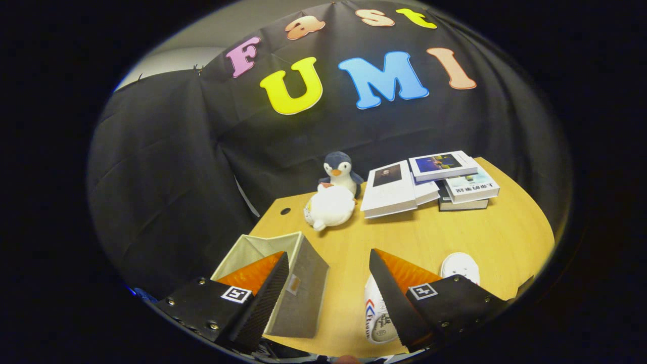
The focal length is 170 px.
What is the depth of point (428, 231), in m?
0.38
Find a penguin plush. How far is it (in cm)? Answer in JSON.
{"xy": [337, 165], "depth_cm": 58.3}
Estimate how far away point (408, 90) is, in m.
0.56
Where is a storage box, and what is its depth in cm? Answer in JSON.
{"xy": [309, 293], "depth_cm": 26.6}
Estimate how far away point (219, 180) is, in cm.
96.4
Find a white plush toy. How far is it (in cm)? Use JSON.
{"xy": [329, 209], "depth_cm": 51.7}
